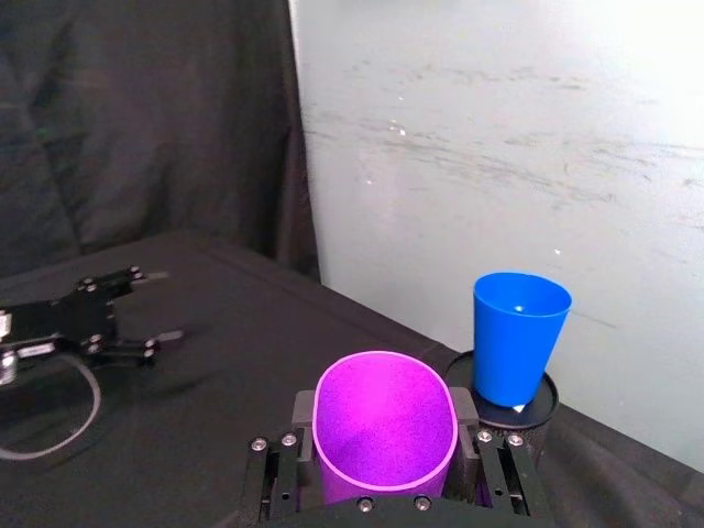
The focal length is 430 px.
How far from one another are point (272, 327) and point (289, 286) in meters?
0.10

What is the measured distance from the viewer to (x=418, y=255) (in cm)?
87.3

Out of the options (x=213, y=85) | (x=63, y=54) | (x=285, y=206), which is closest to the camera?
(x=63, y=54)

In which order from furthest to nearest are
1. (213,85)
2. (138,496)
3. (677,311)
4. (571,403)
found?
(213,85), (571,403), (677,311), (138,496)

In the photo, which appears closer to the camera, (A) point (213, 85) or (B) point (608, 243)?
(B) point (608, 243)

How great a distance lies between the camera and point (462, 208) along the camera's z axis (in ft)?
2.49

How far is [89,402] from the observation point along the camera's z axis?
439mm

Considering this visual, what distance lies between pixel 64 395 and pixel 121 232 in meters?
0.41

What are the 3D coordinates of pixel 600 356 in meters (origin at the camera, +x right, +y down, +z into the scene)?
(0.385, 0.143, 0.665)

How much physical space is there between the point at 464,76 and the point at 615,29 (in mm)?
213

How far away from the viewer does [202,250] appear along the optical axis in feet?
2.54

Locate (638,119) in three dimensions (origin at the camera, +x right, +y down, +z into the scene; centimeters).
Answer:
(35.5, -18.0, 53.0)

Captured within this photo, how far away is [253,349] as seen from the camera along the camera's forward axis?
52.0 centimetres

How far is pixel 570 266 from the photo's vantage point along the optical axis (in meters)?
0.65

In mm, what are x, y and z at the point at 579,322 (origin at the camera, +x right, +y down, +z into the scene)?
(356, 91, 672)

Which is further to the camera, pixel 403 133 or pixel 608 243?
pixel 403 133

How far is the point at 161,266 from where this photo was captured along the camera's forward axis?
71.8 centimetres

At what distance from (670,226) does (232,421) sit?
1.868 feet

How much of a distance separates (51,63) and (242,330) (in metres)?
0.49

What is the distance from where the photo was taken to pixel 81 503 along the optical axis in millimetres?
343

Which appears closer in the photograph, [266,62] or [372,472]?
[372,472]

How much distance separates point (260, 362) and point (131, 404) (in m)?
0.14

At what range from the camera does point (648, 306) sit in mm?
591
